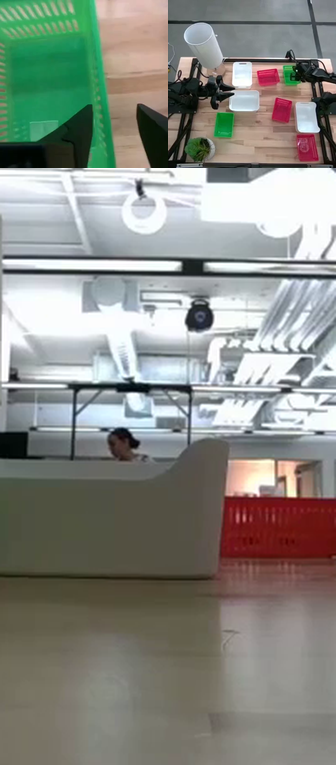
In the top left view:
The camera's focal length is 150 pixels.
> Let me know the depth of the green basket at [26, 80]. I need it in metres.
~0.171 m
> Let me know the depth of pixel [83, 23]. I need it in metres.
~0.155 m
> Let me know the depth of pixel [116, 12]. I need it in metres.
~0.180 m
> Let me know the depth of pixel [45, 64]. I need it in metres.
~0.169 m
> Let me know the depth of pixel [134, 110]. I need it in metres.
~0.160 m
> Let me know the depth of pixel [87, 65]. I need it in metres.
~0.166 m
